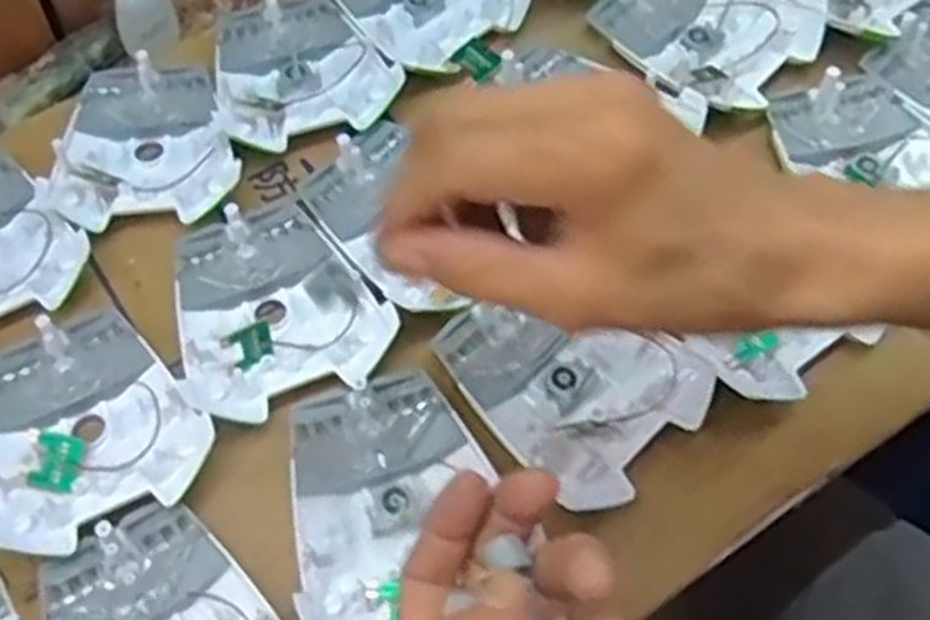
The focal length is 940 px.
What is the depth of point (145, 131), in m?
0.49
